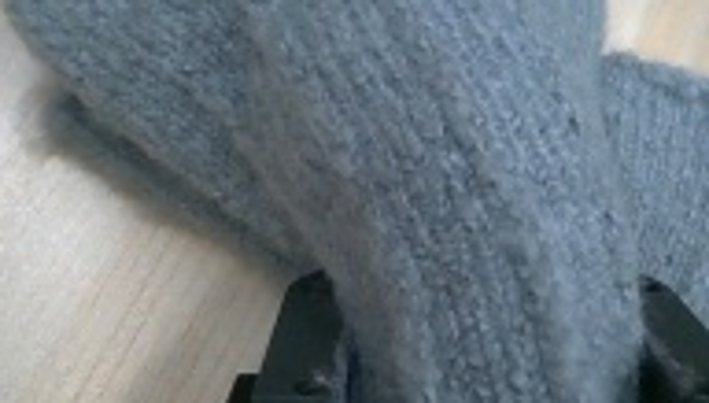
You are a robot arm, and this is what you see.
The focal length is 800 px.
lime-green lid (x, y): Lime-green lid not visible.
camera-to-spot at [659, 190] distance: 11.3 cm.
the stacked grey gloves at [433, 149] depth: 8.2 cm.
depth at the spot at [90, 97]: 9.7 cm.
